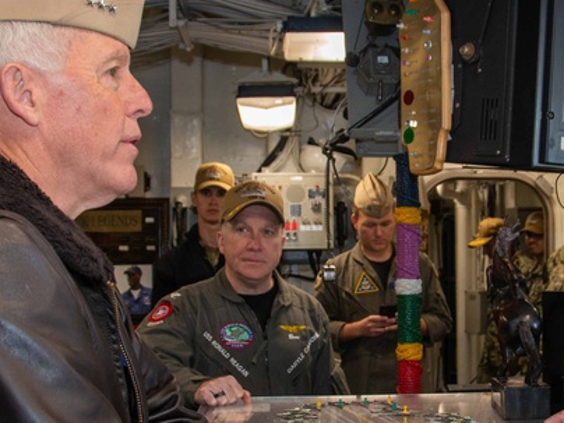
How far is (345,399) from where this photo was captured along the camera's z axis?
2932mm

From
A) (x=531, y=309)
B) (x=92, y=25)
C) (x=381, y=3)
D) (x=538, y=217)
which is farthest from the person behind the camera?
(x=538, y=217)

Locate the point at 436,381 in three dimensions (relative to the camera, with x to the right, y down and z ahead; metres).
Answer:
(1.08, 1.19, 6.40)

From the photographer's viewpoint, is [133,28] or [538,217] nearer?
[133,28]

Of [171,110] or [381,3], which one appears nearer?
[381,3]

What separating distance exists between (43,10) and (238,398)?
5.21 ft

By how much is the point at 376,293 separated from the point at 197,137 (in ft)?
11.9

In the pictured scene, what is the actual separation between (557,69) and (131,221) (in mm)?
5819

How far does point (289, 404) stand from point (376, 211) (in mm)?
2535

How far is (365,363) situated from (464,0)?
261cm

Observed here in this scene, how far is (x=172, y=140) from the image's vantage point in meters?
8.44

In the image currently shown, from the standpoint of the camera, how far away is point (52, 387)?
1155mm

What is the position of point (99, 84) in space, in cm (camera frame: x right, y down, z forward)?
(-29, -20, 156)

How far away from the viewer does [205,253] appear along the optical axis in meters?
4.75

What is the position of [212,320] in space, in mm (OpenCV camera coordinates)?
(-249, 400, 3425)

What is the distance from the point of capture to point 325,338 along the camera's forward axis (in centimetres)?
357

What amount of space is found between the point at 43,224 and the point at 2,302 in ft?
0.67

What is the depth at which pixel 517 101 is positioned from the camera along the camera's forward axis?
2.73m

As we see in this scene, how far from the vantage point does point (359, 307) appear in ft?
17.1

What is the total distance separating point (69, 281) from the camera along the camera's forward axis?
4.19 feet

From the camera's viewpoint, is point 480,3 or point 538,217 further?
point 538,217

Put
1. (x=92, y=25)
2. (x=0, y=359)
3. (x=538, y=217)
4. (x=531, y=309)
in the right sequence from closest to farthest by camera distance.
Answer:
(x=0, y=359) < (x=92, y=25) < (x=531, y=309) < (x=538, y=217)

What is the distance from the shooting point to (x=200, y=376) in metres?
3.21
